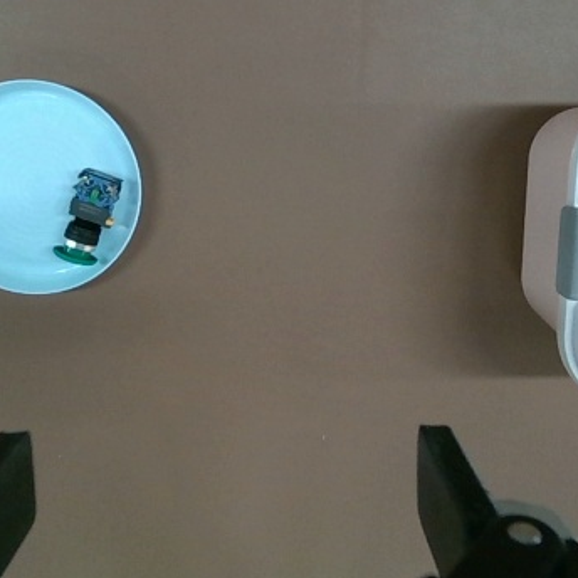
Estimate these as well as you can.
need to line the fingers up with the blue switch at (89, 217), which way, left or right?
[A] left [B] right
A
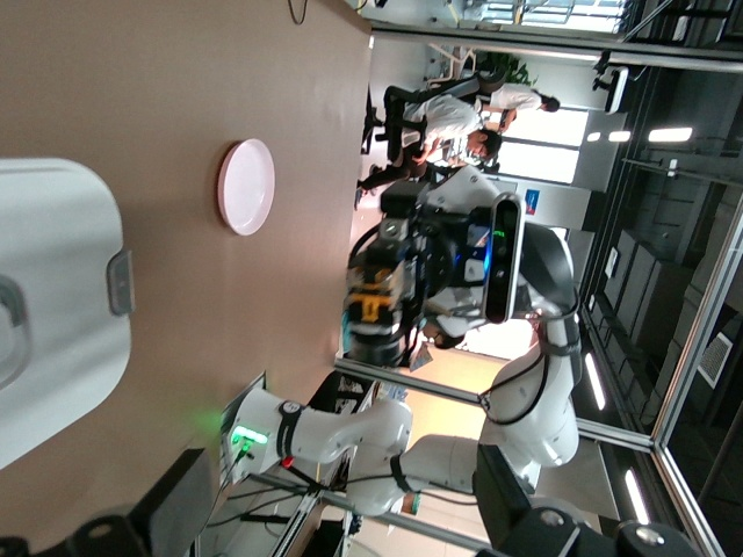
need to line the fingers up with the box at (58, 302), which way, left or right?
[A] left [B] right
A
